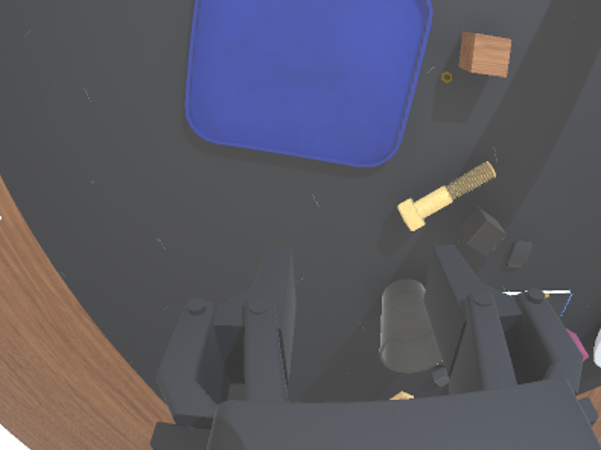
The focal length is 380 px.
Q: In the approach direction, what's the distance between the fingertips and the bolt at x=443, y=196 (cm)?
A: 24.6 cm
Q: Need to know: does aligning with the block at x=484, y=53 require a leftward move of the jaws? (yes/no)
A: no
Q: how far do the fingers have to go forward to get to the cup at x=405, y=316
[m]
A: 0.201 m
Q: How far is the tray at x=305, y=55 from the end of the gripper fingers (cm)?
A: 27.1 cm
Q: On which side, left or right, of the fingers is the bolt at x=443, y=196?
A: right
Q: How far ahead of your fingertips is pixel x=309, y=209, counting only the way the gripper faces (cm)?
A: 27.3 cm
